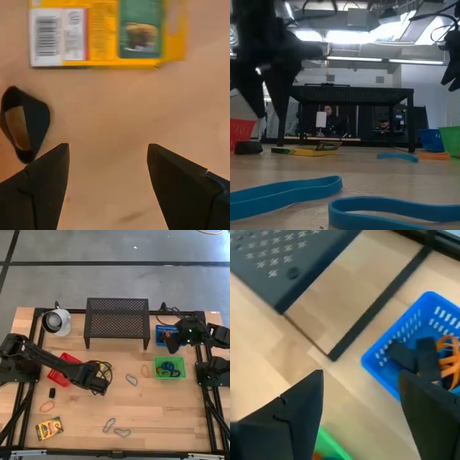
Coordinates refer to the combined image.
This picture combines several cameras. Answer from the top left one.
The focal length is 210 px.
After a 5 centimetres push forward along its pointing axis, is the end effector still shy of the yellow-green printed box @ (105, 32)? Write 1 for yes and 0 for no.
1

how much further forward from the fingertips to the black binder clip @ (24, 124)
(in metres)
0.055

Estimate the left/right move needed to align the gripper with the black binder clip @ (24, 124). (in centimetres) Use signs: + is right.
-6.1

